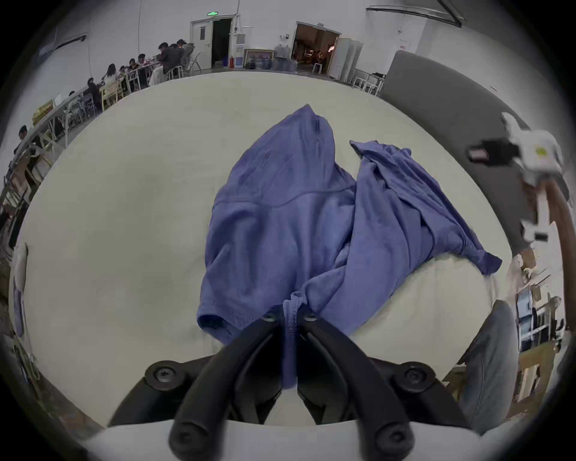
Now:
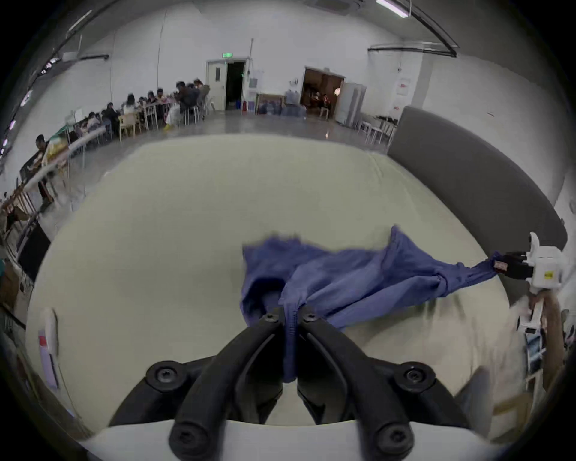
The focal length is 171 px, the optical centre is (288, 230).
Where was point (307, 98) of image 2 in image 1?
[300, 55]
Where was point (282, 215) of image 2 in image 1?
[256, 108]
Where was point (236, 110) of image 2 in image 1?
[223, 67]
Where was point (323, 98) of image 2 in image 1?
[317, 55]
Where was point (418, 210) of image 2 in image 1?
[411, 134]
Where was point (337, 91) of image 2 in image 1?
[331, 48]
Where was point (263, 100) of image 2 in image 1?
[252, 55]
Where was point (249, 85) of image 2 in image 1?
[237, 41]
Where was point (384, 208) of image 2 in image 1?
[372, 120]
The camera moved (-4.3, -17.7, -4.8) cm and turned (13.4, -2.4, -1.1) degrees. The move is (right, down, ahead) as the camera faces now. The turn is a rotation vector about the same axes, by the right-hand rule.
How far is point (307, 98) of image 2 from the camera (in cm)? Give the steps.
Match in image 1: (300, 55)
Lens distortion: too large to triangulate
Depth by eye ≈ 559.7 cm
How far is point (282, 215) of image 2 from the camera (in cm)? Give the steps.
Match in image 1: (256, 108)
Lens distortion: too large to triangulate
Depth by eye ≈ 47.2 cm
